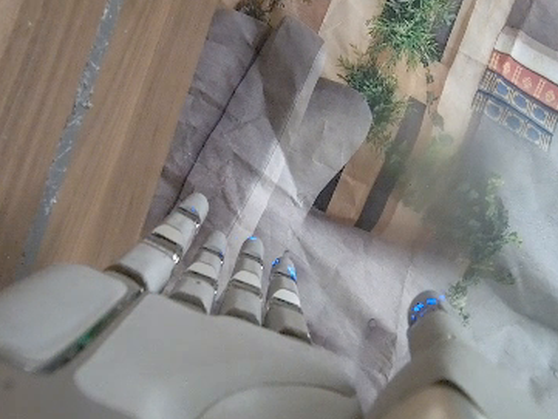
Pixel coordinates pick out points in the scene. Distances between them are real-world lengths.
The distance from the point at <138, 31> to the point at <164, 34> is 7 cm.
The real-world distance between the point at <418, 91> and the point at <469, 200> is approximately 17 cm.
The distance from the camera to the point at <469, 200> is 52 cm.
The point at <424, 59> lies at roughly 54 cm from the camera.
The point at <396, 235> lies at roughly 54 cm from the camera.
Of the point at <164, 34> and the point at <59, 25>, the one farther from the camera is the point at <164, 34>.
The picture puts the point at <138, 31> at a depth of 28 cm.
